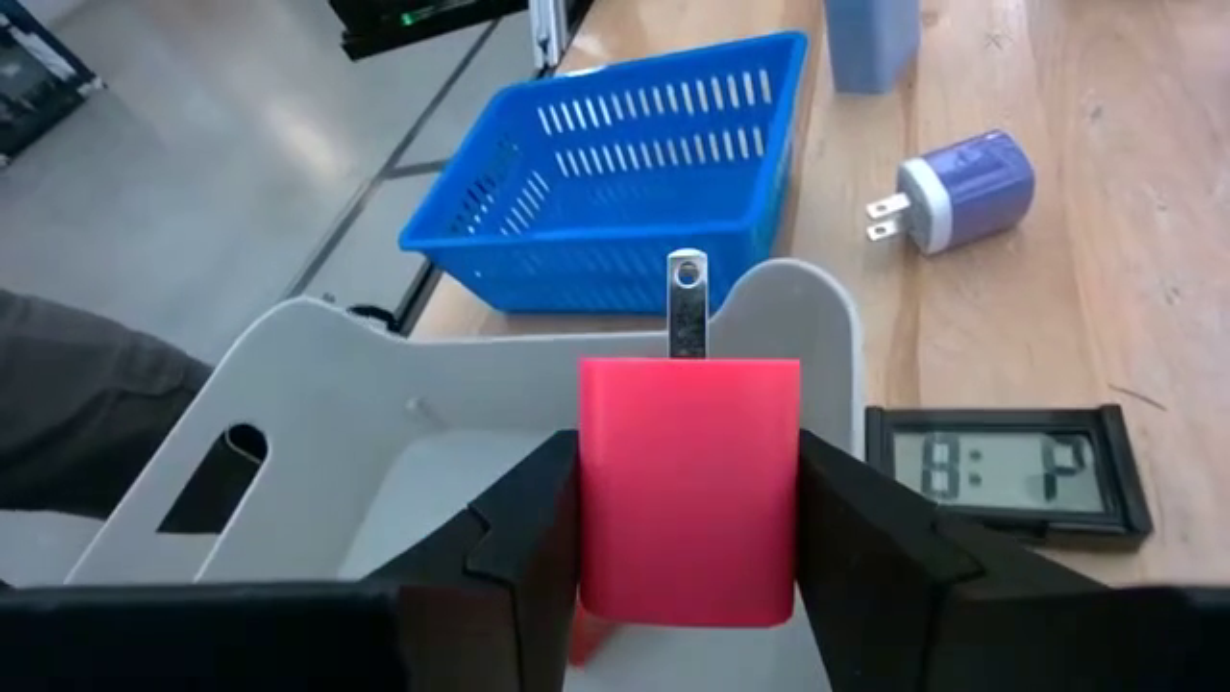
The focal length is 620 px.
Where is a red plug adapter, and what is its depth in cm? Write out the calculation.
Location: (688, 485)
Edge pixels: (688, 252), (688, 625)
Size in the image = 625 - 252 = 373 px
True size ≈ 5.6 cm
Distance = focal length × true size / size in the image = 620 × 5.6 / 373 = 9.3 cm
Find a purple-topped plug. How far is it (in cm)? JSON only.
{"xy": [956, 189], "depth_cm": 20.2}
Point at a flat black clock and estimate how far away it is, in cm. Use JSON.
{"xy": [1006, 468], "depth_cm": 16.1}
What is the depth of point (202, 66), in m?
4.021
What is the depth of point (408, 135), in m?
2.464
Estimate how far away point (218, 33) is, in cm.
404.7
